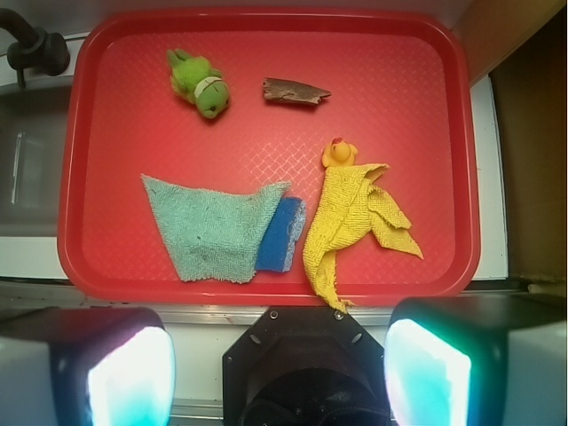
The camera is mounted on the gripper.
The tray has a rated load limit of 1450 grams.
the spot at column 250, row 157 further than 710 millimetres from cam
nope

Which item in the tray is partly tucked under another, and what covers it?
The blue piece, under the teal cloth

distance camera the spot at column 358, row 98
(Unit: millimeters)
297 millimetres

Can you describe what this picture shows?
A gripper's view looks down on a red tray holding a small green toy, a piece of wood, a yellow cloth with a duck-like toy at its top, and a teal cloth overlapping a blue piece.

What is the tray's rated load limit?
1450 grams

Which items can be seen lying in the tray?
Green toy, wood piece, yellow cloth, orange-yellow duck-like toy, teal cloth, blue piece

